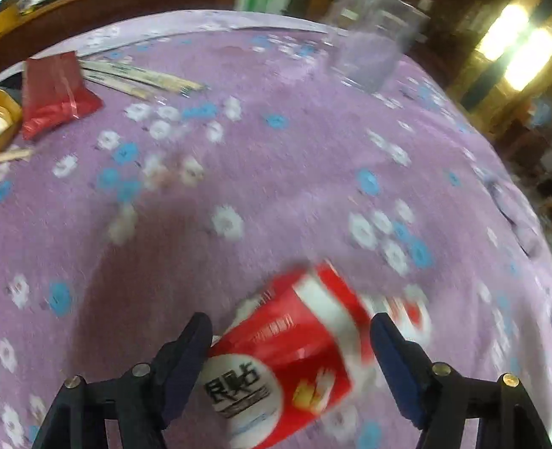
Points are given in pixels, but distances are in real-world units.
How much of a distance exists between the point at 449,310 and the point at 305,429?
0.147m

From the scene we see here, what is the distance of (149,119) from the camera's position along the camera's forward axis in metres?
0.194

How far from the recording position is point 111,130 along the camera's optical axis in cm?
18.0

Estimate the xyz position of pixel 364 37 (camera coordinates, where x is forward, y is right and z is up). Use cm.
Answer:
(27.0, 11.2, 25.6)

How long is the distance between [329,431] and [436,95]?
1.816 ft

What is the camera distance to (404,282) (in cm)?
17.4

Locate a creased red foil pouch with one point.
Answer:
[56,91]

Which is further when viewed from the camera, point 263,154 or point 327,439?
point 263,154

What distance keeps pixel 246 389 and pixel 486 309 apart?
235mm

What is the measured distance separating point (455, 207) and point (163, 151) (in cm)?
29.0

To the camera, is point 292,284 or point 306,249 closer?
point 292,284

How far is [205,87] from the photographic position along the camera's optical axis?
0.762ft

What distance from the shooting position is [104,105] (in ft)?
0.635

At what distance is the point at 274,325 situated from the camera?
0.104 meters

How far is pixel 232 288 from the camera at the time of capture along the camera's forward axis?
5.62 inches

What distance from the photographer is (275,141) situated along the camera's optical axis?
211 mm

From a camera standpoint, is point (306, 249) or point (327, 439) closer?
point (327, 439)

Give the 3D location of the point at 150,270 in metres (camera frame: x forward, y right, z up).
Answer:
(0.135, -0.072, -0.025)
